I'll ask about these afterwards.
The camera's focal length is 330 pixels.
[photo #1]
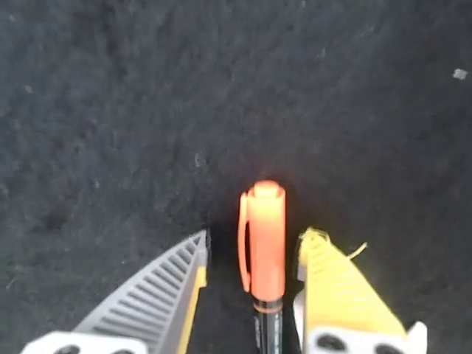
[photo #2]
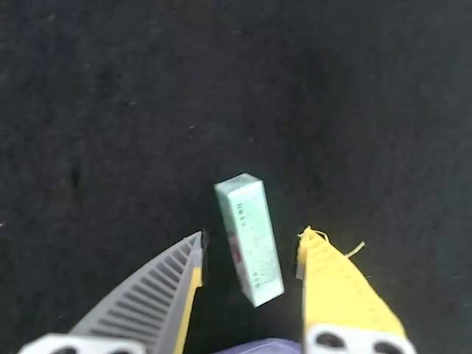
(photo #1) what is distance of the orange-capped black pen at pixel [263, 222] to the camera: Roughly 11.9 centimetres
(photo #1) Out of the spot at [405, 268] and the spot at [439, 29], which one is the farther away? The spot at [405, 268]
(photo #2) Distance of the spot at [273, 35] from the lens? Roughly 15.8 centimetres
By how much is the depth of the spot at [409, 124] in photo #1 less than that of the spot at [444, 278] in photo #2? 14.7 centimetres
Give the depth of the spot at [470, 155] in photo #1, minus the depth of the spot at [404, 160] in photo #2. -9.3 centimetres
